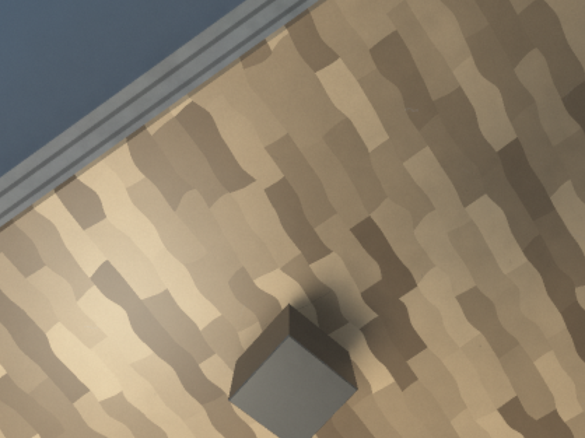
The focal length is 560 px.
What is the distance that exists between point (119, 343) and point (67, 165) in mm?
659

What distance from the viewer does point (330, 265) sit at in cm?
23.7

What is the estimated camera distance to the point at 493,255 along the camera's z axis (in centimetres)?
23.7

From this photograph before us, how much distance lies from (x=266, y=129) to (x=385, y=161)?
0.050 meters

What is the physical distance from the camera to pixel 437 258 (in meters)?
0.237

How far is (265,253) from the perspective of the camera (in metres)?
0.236

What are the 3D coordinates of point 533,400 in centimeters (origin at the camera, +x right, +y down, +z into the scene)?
(11.3, 8.5, 25.1)

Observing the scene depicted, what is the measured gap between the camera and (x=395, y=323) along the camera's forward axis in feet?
0.796

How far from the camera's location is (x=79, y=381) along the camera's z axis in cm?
24.6

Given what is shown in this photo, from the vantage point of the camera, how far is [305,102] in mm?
225

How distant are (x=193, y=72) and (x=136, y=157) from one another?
61.9cm

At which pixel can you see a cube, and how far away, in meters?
(293,378), 0.209 meters

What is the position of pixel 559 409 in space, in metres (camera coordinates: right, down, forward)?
(0.126, 0.090, 0.252)

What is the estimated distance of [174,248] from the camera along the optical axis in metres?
0.236
